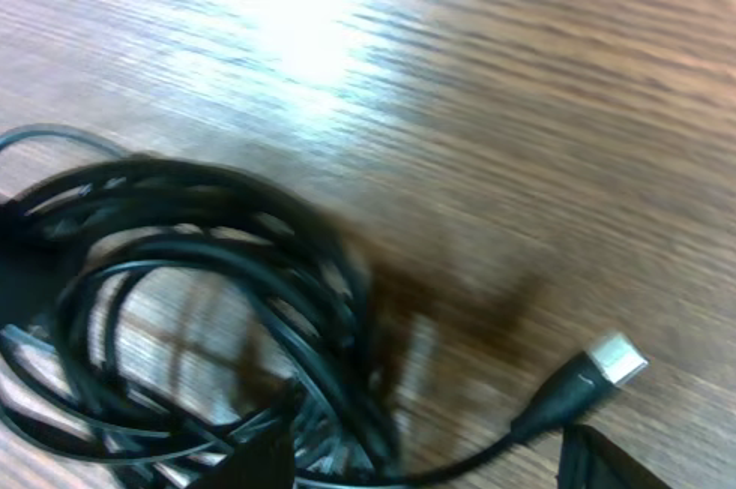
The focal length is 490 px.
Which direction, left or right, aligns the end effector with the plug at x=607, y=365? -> right
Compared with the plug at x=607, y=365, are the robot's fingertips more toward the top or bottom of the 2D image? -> bottom
